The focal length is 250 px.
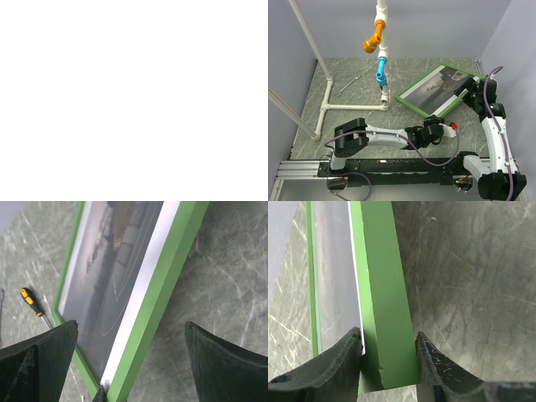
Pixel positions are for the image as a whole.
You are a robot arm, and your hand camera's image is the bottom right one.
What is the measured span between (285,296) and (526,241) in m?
0.512

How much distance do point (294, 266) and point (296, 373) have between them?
1.722 feet

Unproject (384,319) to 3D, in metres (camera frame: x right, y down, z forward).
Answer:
(-0.009, 0.009, 0.121)

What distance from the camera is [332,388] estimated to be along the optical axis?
0.079 m

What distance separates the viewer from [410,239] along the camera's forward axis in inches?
12.53

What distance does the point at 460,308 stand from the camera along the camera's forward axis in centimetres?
25.6

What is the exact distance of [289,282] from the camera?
1.838ft

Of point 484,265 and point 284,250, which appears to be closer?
point 484,265

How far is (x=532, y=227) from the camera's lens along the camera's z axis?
0.716 feet

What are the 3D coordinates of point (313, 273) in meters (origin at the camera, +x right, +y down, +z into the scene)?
(-0.164, -0.051, 0.454)

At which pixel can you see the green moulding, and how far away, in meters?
(384, 298), 0.124 meters

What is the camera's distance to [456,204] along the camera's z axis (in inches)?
10.90

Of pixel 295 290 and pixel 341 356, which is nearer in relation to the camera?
pixel 341 356

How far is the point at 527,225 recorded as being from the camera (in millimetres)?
221

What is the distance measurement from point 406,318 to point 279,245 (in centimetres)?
57.5

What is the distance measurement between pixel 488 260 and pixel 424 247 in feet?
0.278

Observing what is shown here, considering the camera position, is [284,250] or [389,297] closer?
[389,297]

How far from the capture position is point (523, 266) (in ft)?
0.719
